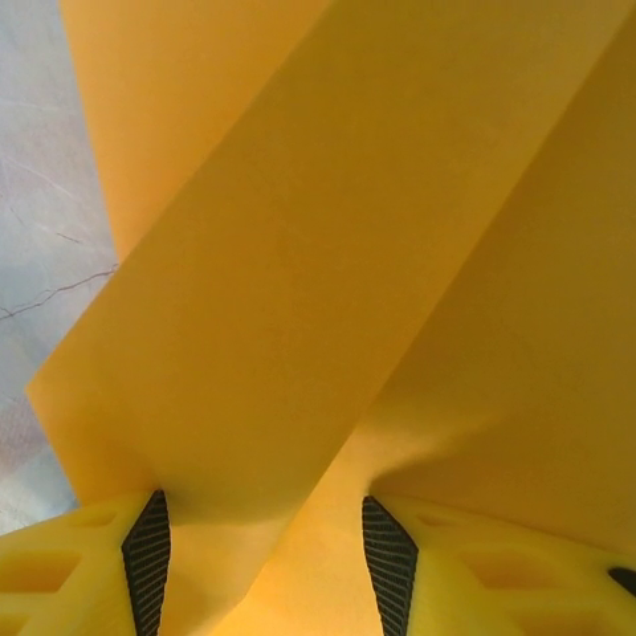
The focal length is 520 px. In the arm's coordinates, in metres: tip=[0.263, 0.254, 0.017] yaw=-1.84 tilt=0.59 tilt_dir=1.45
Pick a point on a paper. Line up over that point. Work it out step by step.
Paper: at (374, 265)
Going straight down, the gripper lands at: (269, 516)
Error right in the picture ≈ 0.012 m
Error up in the picture ≈ 0.049 m
Picture right, in the arm's axes = (cos(yaw), sin(yaw)) = (cos(-1.84), sin(-1.84)) = (-0.266, -0.964)
Picture up, in the arm's axes = (-sin(yaw), cos(yaw)) = (0.964, -0.266)
Move = error right * picture right + error up * picture up = 0.012 * (-0.266, -0.964) + 0.049 * (0.964, -0.266) = (0.044, -0.025) m
Target = tip + move = (0.263, 0.254) + (0.044, -0.025) = (0.307, 0.229) m
Distance to move = sqrt(0.044^2 + (-0.025)^2) = 0.051 m
Lined up before moving (within 0.02 m)? 0.051 >= 0.02, so no
